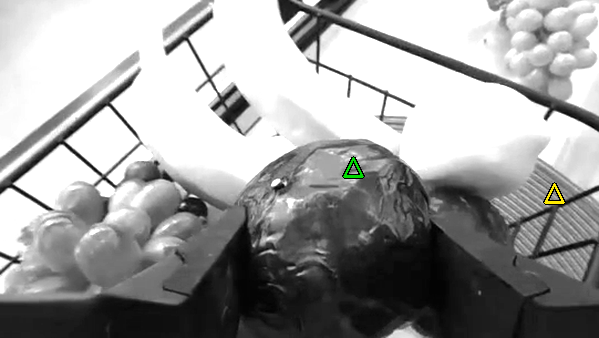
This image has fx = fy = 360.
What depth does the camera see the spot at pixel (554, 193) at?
~0.254 m
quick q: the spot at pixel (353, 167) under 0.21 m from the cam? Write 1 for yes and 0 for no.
1
